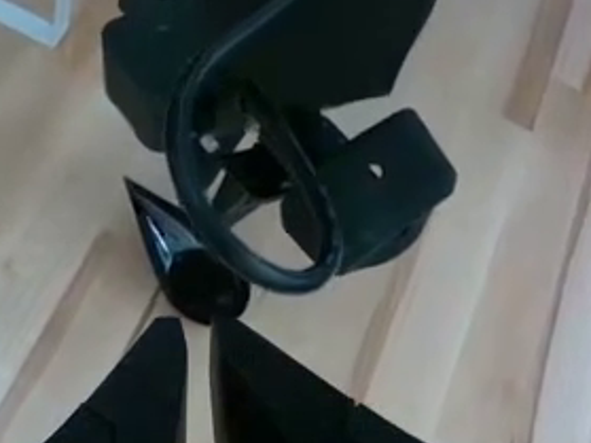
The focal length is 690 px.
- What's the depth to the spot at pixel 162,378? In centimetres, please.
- Roughly 8.0 centimetres.
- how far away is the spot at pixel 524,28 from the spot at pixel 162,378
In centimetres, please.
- Roughly 52.0 centimetres.
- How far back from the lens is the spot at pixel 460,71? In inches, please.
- Roughly 20.1 inches.
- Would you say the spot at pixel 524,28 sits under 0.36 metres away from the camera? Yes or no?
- No.
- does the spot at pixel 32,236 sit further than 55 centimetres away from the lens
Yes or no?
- No.
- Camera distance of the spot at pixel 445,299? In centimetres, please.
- Roughly 44.0 centimetres.
